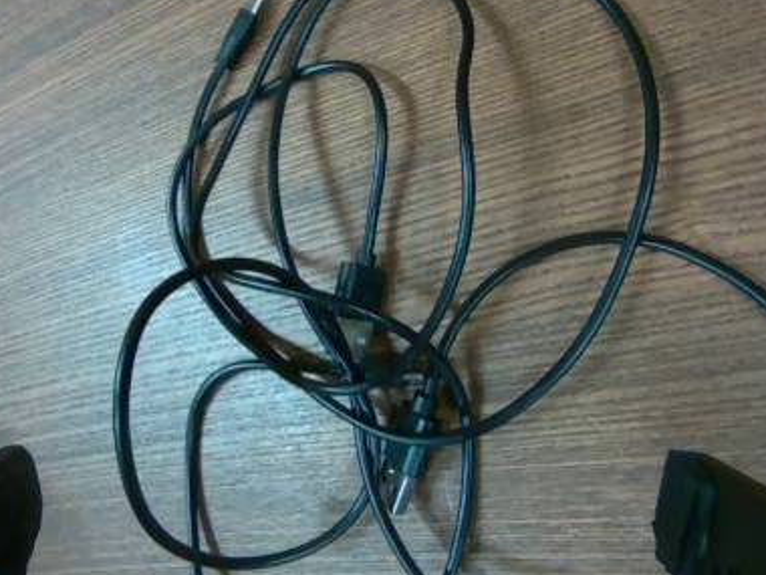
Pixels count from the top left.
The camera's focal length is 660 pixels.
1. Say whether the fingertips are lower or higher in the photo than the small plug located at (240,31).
Lower
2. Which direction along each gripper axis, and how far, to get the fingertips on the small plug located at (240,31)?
4.2 centimeters left, then 4.4 centimeters up, then 16.5 centimeters forward
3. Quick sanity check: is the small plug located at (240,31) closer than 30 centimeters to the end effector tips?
Yes
